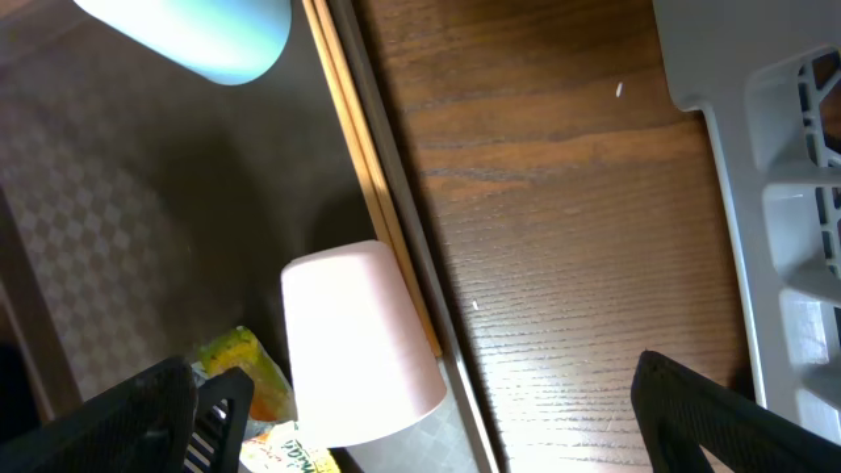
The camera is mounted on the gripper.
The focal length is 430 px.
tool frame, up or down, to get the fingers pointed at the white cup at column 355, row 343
Down.
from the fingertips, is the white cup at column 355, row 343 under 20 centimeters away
Yes.
